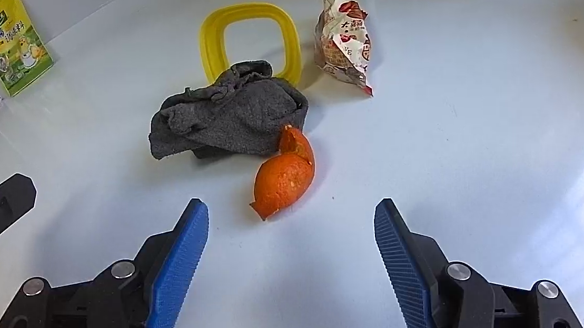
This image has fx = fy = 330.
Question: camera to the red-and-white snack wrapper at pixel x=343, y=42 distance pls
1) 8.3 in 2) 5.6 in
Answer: 1

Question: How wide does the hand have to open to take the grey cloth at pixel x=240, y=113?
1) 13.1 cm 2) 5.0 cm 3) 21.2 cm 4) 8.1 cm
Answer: 2

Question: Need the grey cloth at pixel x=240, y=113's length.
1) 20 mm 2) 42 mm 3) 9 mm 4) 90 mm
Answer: 4

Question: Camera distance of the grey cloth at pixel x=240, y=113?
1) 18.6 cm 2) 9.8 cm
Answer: 1

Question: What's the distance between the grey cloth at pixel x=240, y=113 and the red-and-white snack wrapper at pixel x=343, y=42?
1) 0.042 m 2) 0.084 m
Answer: 2

